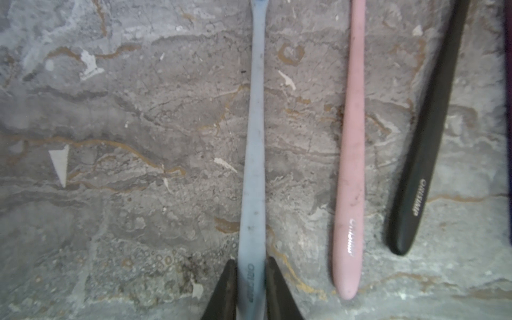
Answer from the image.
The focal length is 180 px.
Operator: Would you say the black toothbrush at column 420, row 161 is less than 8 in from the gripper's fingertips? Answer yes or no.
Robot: Yes.
